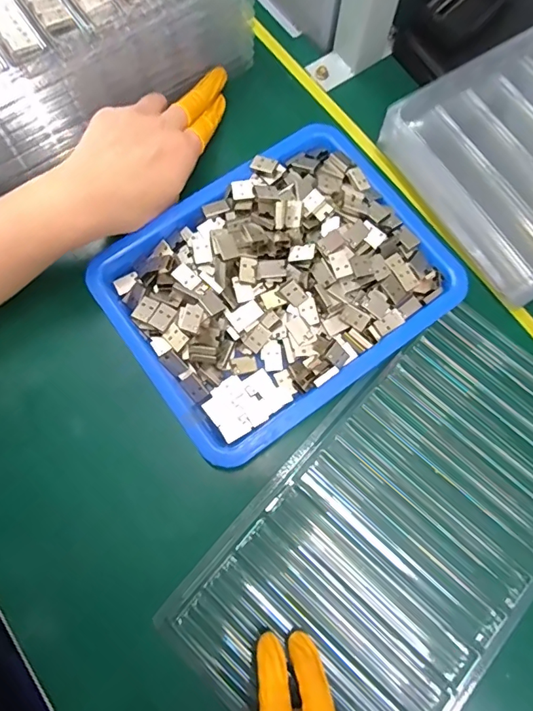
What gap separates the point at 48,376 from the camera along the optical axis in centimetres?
32.7

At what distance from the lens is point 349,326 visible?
31.2cm

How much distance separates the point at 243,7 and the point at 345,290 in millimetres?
226

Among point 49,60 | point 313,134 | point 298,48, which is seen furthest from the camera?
point 298,48

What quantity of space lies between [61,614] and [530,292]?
377 mm

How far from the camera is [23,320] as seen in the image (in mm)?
339

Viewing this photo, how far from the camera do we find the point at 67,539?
308mm

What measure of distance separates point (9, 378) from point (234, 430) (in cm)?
16.2

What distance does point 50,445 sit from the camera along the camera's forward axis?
0.32 metres

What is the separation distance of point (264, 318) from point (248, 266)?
1.44 inches

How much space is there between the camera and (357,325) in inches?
12.22

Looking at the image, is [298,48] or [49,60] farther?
[298,48]

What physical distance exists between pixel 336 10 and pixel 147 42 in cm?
15.3

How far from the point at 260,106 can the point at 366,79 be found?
0.09 m

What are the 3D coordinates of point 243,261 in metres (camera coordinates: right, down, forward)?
(-0.015, -0.063, 0.315)

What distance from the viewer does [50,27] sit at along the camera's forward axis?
310 millimetres

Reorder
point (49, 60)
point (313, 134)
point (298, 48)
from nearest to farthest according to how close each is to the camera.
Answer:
point (49, 60) → point (313, 134) → point (298, 48)

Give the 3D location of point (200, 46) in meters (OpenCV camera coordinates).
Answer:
(-0.050, -0.235, 0.356)

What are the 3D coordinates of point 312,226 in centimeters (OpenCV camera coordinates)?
(3.2, -8.9, 32.5)

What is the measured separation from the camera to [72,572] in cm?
30.1

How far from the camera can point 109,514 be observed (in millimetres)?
313

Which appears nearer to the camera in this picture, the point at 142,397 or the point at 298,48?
the point at 142,397

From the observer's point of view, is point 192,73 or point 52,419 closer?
point 52,419
